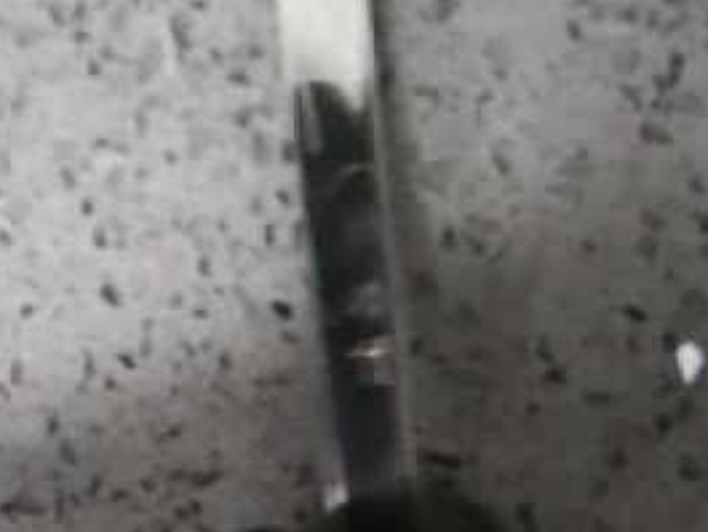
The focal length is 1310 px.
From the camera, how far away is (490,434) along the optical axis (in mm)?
125

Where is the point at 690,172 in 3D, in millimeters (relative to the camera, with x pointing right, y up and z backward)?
(31, 9, -123)

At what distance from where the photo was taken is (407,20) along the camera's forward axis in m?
0.12

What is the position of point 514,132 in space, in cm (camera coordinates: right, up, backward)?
(1.5, 1.2, -12.3)

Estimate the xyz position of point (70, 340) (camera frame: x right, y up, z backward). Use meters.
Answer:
(-0.027, -0.007, -0.125)

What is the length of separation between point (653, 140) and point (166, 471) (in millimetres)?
56

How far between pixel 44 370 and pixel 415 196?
0.04 metres

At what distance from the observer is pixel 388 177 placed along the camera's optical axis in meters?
0.12

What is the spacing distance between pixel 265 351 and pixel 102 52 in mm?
32

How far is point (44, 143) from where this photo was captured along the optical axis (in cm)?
12.4

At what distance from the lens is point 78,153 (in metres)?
0.12

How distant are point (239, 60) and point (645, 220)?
0.04 metres

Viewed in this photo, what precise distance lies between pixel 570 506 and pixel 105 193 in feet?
0.17

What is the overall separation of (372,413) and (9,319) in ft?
0.12

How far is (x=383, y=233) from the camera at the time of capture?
0.12 m

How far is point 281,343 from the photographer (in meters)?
0.12

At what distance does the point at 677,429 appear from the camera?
0.409ft

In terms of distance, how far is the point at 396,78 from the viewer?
12.3cm
